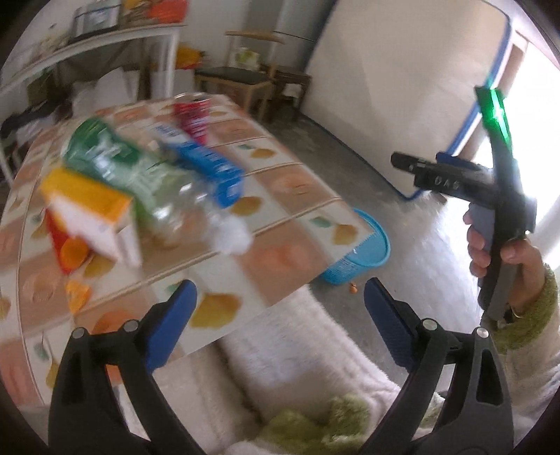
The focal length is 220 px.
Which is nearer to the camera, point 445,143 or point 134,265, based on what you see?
point 134,265

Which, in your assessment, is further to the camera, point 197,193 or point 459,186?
point 197,193

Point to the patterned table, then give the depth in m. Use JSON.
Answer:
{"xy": [287, 196], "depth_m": 0.309}

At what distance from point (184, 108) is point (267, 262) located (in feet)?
0.848

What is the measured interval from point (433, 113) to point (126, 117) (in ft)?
5.236

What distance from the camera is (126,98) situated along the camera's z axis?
3.286 feet

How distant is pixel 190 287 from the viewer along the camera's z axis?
103 mm

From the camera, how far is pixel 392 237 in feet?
3.516

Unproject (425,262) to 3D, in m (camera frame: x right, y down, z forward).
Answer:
(0.826, 0.227, 1.014)

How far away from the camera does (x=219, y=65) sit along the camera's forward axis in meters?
1.779

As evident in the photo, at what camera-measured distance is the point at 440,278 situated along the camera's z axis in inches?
37.86

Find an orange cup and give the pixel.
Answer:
(71,252)

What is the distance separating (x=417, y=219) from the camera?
126.2 centimetres

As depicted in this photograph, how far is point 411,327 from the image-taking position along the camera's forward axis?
0.067m

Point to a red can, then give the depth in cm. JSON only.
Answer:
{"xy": [192, 117], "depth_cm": 28.4}

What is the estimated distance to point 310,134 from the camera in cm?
163.5

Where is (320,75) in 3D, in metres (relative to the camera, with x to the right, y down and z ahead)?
(0.355, -1.337, 1.583)

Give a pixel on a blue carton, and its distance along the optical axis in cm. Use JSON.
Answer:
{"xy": [210, 168], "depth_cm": 24.2}

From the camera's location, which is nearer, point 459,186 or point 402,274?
point 459,186

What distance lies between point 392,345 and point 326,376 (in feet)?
0.471

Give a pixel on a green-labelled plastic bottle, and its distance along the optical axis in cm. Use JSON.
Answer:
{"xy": [140, 178], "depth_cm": 15.6}

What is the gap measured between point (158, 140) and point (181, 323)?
0.910 ft

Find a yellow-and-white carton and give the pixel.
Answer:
(91, 217)
